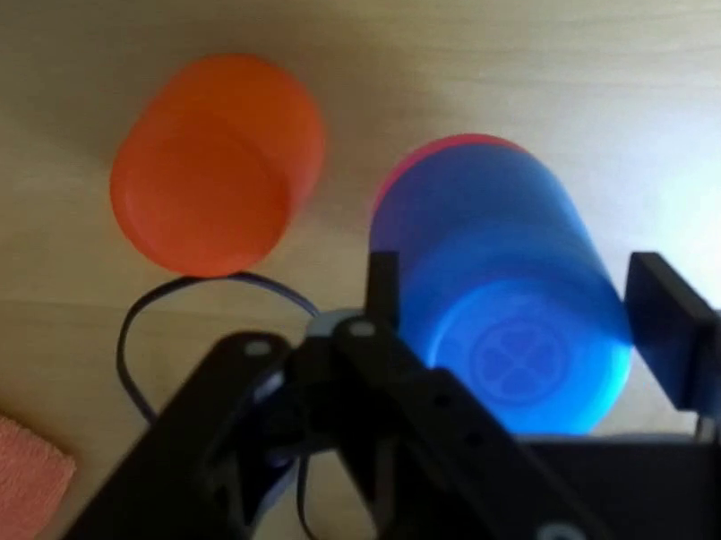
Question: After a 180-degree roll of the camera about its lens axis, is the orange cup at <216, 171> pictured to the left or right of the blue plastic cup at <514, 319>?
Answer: right

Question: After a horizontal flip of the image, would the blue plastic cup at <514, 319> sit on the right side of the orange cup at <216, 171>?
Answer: no

